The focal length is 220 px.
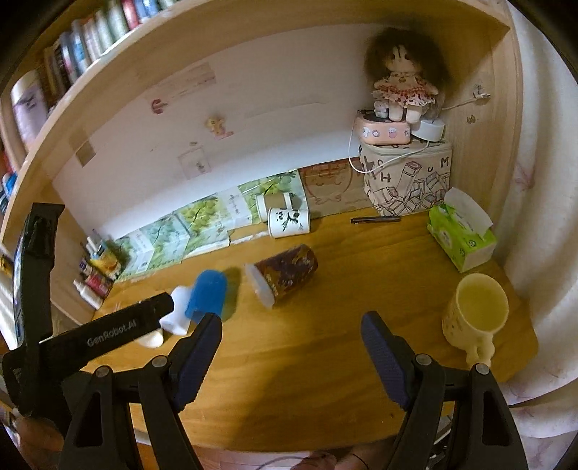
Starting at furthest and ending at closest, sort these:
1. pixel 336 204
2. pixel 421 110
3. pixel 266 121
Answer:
1. pixel 336 204
2. pixel 266 121
3. pixel 421 110

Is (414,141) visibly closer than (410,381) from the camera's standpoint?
No

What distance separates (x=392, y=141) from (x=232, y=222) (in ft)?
1.49

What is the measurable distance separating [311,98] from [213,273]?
419 millimetres

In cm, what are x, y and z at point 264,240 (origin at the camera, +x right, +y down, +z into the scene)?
(-6.6, -3.5, 52.0)

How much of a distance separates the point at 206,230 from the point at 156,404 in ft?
2.02

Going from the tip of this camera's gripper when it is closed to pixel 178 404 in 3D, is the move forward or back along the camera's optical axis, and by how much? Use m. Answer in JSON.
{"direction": "back", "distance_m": 0.070}

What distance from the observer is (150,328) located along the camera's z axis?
0.10 m

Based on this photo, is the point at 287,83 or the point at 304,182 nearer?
the point at 287,83

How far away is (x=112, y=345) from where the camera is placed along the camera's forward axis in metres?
0.08

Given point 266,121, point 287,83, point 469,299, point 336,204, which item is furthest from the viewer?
point 336,204

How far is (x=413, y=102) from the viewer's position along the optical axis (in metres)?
0.29

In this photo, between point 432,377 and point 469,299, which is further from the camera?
point 469,299

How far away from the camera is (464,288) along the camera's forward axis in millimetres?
237

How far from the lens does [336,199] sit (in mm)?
552

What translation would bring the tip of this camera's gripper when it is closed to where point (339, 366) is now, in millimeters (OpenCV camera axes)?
(67, 125, 161)

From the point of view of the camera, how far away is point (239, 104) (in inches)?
15.19

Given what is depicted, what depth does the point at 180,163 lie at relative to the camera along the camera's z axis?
0.46m

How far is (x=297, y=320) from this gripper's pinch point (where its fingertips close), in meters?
0.24

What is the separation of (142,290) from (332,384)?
549 millimetres

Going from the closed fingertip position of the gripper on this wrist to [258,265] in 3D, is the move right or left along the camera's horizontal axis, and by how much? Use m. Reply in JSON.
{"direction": "left", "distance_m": 0.056}

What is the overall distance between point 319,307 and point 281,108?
41.0cm

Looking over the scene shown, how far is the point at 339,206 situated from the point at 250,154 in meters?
0.25

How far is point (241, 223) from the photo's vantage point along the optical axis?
0.59m

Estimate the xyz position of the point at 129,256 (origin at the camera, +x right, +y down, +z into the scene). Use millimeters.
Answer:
(-590, 4, 651)

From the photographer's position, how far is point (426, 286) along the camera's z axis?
332 millimetres

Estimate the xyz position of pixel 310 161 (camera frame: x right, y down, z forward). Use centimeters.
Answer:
(4.4, -22.4, 50.1)
